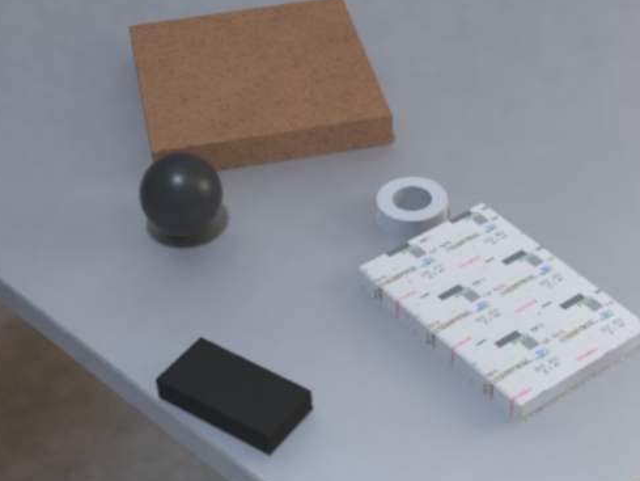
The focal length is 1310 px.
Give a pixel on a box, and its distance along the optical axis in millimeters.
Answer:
[234,395], 895 millimeters

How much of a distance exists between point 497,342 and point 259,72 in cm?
38.3

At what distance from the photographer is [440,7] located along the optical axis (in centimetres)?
131.2

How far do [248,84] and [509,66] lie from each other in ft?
0.817

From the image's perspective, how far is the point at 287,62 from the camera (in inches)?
46.90

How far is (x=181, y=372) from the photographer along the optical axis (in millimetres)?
914

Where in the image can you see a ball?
(181,194)

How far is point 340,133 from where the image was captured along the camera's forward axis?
44.21 inches

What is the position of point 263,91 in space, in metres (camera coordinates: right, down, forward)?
(-0.050, -0.131, 1.158)

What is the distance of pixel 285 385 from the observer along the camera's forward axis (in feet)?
2.951

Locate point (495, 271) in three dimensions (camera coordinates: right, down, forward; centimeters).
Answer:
(13.2, 2.4, 98.3)

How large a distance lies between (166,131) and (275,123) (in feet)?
0.304

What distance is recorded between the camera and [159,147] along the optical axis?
110.1 cm

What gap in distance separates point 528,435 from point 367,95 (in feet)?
1.256

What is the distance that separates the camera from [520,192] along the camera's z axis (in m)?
1.083

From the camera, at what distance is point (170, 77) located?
1180 mm
